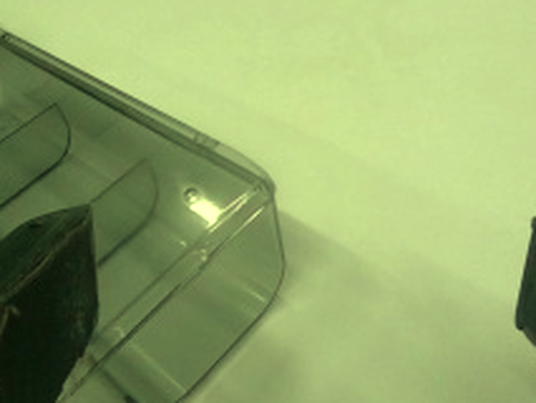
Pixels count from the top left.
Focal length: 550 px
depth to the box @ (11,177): 229 millimeters
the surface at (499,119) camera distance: 216 millimeters
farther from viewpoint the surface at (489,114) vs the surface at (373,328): the surface at (489,114)
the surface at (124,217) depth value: 204 millimeters
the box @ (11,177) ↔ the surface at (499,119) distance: 201 millimeters
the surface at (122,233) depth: 200 millimeters
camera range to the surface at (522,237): 179 millimeters
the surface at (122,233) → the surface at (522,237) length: 138 millimeters
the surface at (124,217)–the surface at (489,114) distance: 147 millimeters
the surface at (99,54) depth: 292 millimeters
